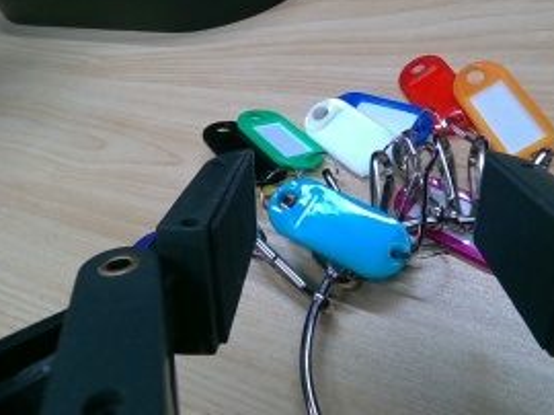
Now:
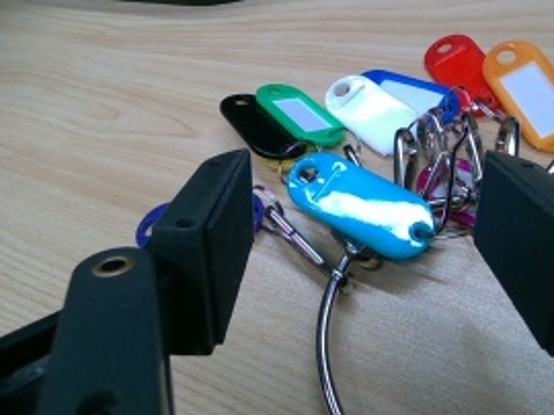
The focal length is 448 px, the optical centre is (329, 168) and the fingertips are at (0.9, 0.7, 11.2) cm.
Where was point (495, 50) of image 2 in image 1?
[464, 70]
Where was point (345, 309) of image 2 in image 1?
[328, 329]
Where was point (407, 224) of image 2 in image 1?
[384, 245]
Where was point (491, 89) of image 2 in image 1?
[462, 108]
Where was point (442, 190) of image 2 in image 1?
[416, 209]
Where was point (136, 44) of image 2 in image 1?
[120, 72]
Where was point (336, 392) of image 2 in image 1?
[320, 411]
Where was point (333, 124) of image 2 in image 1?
[312, 148]
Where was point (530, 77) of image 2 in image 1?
[498, 95]
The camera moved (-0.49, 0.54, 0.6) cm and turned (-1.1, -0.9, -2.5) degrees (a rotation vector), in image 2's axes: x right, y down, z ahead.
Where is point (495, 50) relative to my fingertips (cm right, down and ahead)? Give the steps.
In image 1: (464, 70)
Lens distortion: small
Corrected for the turn = (464, 70) rotated by (1.1, 0.9, 2.5) degrees = (477, 67)
Parallax in x = 477 - 495 = -18 px
Pixels from centre = 477 - 329 = 148 px
Depth = (focal length * move right - pixels from centre * move ahead) / parallax = (448 * (-0.49) - 148 * 0.6) / (-18) = (-219.52 - 88.8) / (-18) = -308.32 / (-18) = 17.1 cm
Right of the camera = (x - centre x) * depth / focal length = (495 - 329) * 17.1 / 448 = 6.3 cm
Down from the camera = (y - centre y) * depth / focal length = (50 - 168) * 17.1 / 448 = -4.5 cm
From the fingertips = (right, down, depth) - fingertips = (6.3, -4.5, 17.1) - (0.9, 0.7, 11.2) = (5.4, -5.2, 5.9) cm
Between the fingers? no
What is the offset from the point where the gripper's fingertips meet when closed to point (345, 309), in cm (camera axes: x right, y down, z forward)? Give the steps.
In image 1: (328, 329)
Lens distortion: small
Corrected for the turn = (328, 329) rotated by (1.1, 0.9, 2.5) degrees = (328, 319)
Parallax in x = 328 - 345 = -17 px
Pixels from centre = 328 - 329 = -1 px
Depth = (focal length * move right - pixels from centre * move ahead) / parallax = (448 * (-0.49) - (-1) * 0.6) / (-17) = (-219.52 - (-0.6)) / (-17) = -218.92 / (-17) = 12.9 cm
Right of the camera = (x - centre x) * depth / focal length = (345 - 329) * 12.9 / 448 = 0.5 cm
Down from the camera = (y - centre y) * depth / focal length = (309 - 168) * 12.9 / 448 = 4.1 cm
From the fingertips = (right, down, depth) - fingertips = (0.5, 4.1, 12.9) - (0.9, 0.7, 11.2) = (-0.4, 3.4, 1.7) cm
Between the fingers? no
